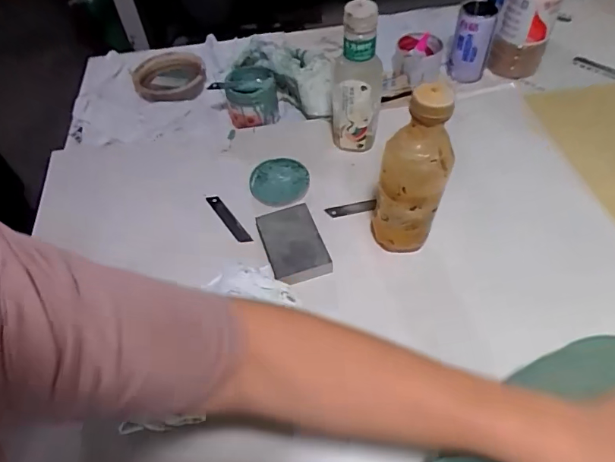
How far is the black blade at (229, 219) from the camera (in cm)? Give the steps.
Edge pixels: (210, 196), (246, 242)
Actual size ≈ 8.0 cm
Apparent size = √((246 - 210)² + (242 - 196)²) = 58 px
Focal length ≈ 440 px
Distance from the camera = focal length × actual size / apparent size = 440 × 8.0 / 58 = 60.7 cm
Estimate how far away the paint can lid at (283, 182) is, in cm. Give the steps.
Edge pixels: (249, 182), (309, 182)
Actual size ≈ 8.6 cm
Apparent size = 309 - 249 = 60 px
Distance from the camera = focal length × actual size / apparent size = 440 × 8.6 / 60 = 63.1 cm
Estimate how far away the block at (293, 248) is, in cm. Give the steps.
Edge pixels: (281, 209), (308, 280)
Actual size ≈ 9.4 cm
Apparent size = √((308 - 281)² + (280 - 209)²) = 76 px
Distance from the camera = focal length × actual size / apparent size = 440 × 9.4 / 76 = 54.4 cm
